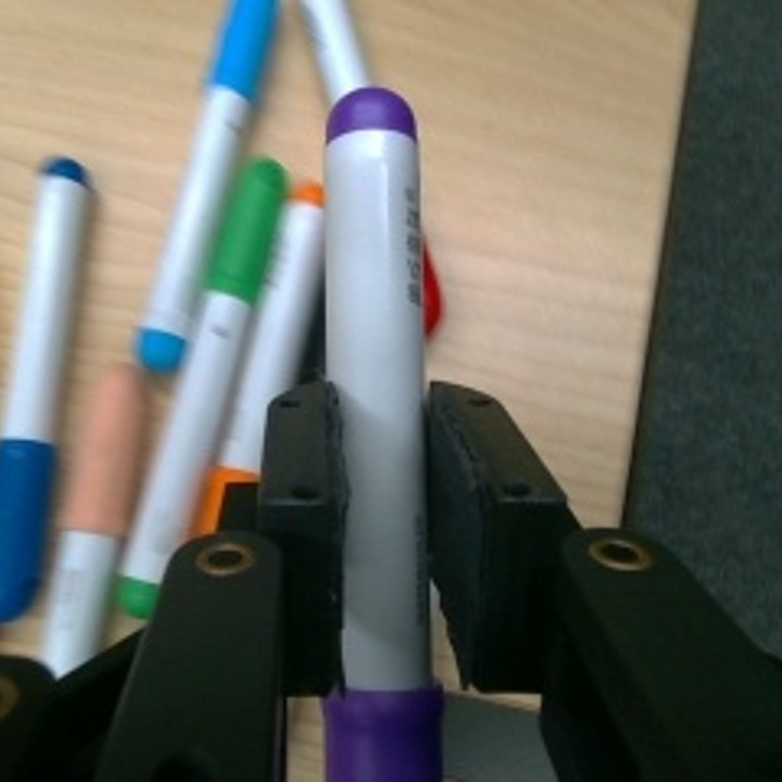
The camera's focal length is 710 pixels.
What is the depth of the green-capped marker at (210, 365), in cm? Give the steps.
Real span: about 13.2 cm
Edge pixels: (137, 613), (271, 160)
Span in pixels = sqrt((271 - 137)^2 + (613 - 160)^2) = 472 px
Depth = focal length * real span / span in pixels = 710 * 13.2 / 472 = 19.9 cm
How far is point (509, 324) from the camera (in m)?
0.209
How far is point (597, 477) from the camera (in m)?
0.196
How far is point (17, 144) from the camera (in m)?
0.232
